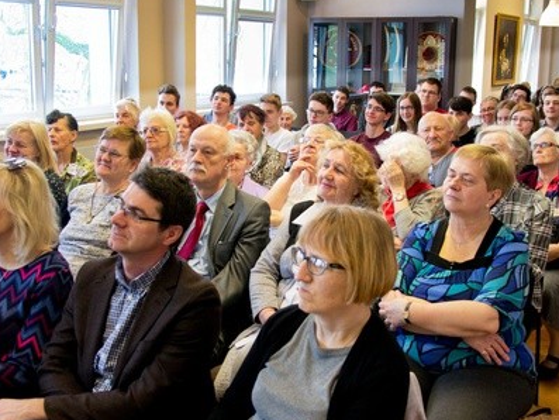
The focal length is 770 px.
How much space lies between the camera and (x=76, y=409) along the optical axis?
2156 mm

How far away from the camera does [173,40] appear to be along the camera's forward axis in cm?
876

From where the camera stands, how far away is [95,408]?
2.16 metres

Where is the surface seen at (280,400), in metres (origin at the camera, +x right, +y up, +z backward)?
(0.00, -0.48, -1.92)

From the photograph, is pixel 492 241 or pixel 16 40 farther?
pixel 16 40

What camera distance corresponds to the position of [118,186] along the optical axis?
3.62 metres

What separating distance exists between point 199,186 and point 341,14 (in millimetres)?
8456

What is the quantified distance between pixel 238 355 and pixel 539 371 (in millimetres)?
2259

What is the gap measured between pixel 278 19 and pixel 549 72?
9.51 m

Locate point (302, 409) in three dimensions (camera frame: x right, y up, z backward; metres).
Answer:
(0.06, -0.49, -1.88)

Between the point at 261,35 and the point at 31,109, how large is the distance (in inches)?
172

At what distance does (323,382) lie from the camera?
189 centimetres

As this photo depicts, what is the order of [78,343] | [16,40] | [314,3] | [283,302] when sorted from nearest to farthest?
[78,343] → [283,302] → [16,40] → [314,3]

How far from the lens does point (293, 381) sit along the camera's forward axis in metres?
1.94

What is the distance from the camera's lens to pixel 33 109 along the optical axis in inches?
301

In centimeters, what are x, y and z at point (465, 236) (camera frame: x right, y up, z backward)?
(63, -9, -264)

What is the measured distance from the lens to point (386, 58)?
10869 millimetres

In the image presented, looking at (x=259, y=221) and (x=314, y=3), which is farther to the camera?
(x=314, y=3)

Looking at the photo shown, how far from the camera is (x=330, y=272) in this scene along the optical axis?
1.88 metres

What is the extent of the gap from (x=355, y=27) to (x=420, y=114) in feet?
15.9

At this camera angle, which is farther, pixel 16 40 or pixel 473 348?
pixel 16 40

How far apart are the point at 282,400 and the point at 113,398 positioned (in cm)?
54

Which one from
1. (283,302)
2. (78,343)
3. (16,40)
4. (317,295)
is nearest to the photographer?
(317,295)
